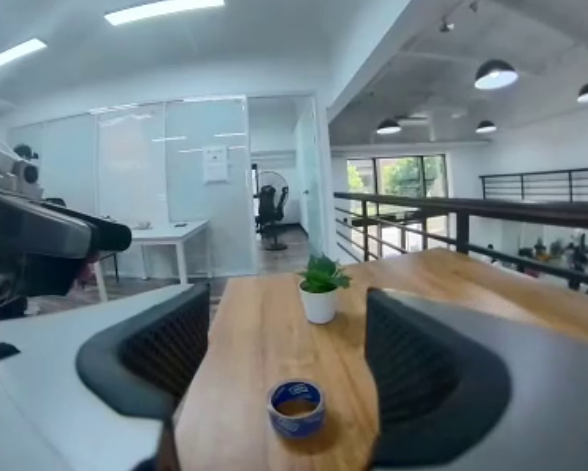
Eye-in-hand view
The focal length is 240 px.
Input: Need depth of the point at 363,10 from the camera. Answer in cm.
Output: ~140 cm
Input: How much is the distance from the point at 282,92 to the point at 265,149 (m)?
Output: ~2.01 m
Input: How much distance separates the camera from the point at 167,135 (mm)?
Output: ~2686 mm
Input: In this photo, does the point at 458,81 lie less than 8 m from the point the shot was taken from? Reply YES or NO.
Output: YES
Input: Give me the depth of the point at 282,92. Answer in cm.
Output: ~271 cm
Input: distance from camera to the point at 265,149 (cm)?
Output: ~467 cm
